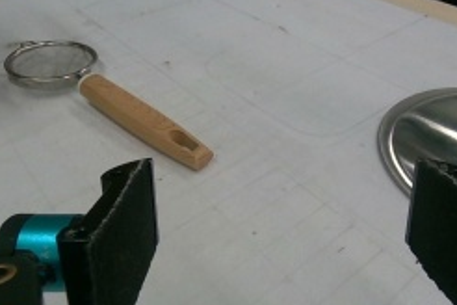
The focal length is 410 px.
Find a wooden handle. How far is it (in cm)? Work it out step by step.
Location: (119, 105)
Edge pixels: (135, 135), (153, 109)
Apparent size = sqrt((153 - 135)^2 + (135 - 109)^2) = 32 px
Real size: about 2.1 cm
Depth = focal length * real size / apparent size = 410 * 2.1 / 32 = 26.9 cm
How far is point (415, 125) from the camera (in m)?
0.265
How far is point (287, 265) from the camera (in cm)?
19.7
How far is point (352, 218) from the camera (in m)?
0.217
